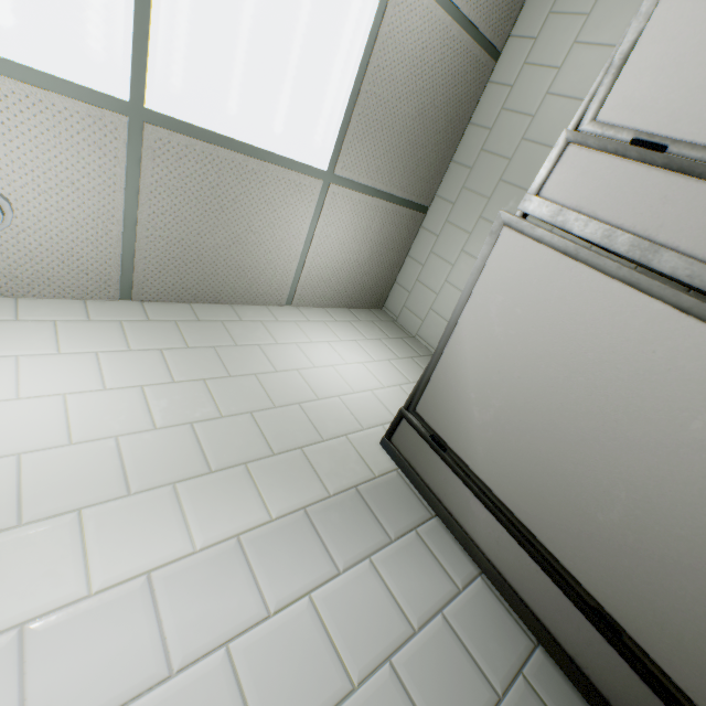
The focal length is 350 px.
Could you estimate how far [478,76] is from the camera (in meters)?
2.29

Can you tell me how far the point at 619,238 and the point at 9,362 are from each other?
206cm

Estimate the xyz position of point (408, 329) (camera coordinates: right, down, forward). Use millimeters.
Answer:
(476, -203, 3016)

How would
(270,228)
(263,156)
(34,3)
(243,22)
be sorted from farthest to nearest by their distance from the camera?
(270,228) → (263,156) → (243,22) → (34,3)

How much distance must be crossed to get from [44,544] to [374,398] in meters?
1.45

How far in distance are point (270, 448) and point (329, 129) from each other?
1721 millimetres

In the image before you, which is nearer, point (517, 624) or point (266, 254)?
point (517, 624)

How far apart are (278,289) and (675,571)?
7.38ft

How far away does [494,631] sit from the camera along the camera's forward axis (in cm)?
117

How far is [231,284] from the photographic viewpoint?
2.19m

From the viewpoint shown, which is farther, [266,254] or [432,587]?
[266,254]

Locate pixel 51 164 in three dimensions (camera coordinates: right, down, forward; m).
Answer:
(-1.21, -0.76, 1.42)

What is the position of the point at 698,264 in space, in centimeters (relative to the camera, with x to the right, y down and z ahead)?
(80, -21, 82)

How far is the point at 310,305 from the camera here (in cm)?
268

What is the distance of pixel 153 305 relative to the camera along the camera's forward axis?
1.97m

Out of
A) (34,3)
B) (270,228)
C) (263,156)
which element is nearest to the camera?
(34,3)

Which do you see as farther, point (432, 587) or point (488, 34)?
point (488, 34)

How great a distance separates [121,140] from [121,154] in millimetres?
56

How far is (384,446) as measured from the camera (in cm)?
160

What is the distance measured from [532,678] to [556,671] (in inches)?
4.5

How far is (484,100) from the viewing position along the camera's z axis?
7.88ft

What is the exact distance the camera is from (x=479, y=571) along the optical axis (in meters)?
1.33

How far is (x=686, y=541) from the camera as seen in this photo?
82cm
